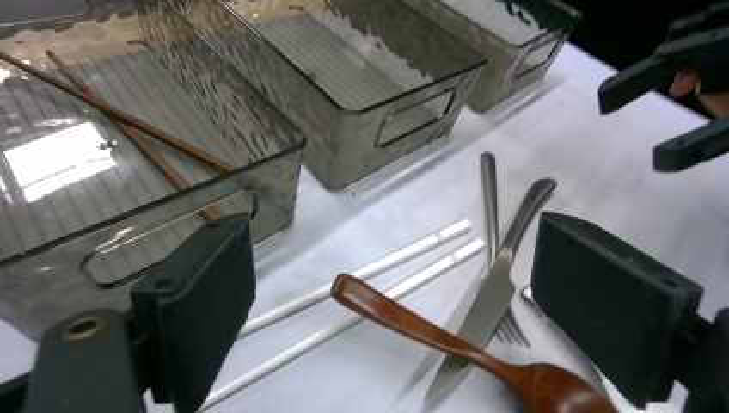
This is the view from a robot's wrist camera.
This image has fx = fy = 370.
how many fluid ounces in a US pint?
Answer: A US pint is 16 US fluid ounces.
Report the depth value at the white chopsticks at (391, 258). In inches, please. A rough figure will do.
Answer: 10 inches
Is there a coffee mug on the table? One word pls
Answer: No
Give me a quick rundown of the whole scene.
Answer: A white table holds a loose group of utensils, including a brown spoon, a knife, a fork and a pair of pale sticks. Behind them are three translucent grey bins, and the nearest has two brown sticks in it. Black gripper fingers show at the lower edges, with another dark gripper at the upper right.
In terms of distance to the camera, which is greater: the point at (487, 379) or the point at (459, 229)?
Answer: The point at (459, 229)
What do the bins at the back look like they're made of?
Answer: They look like smoky, see-through plastic.
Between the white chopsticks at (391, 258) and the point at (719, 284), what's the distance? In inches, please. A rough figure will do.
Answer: 11 inches
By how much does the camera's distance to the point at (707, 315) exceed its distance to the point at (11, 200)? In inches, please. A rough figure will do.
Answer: 2 inches
